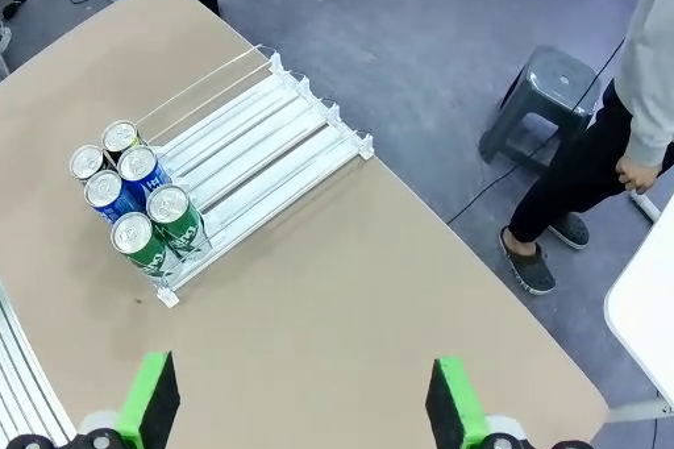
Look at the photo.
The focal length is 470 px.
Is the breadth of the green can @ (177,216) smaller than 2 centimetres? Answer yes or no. no
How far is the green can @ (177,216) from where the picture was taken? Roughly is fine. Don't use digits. fifty-four centimetres
